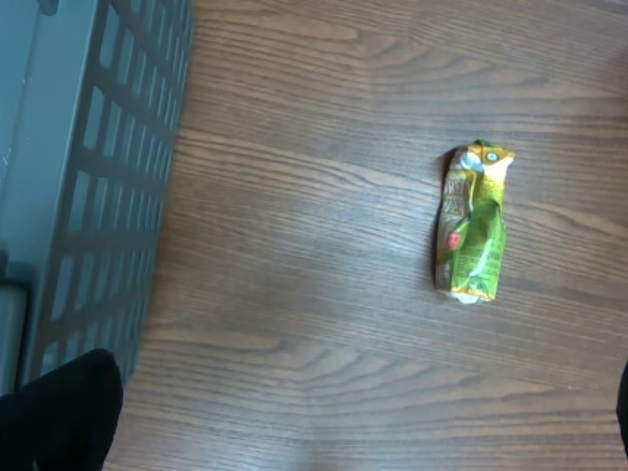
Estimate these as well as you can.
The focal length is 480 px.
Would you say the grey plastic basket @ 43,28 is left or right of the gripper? left
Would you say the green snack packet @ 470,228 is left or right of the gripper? right
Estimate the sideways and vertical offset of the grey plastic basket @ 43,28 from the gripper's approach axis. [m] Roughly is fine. 0.12 left, then 0.06 up
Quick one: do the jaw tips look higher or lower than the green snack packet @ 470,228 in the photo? Lower
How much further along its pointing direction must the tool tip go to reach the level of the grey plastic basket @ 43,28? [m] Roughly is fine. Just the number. 0.11
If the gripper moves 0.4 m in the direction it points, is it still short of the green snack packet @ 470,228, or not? No
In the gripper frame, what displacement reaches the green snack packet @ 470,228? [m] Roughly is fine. 0.09 right, then 0.11 down, then 0.27 forward
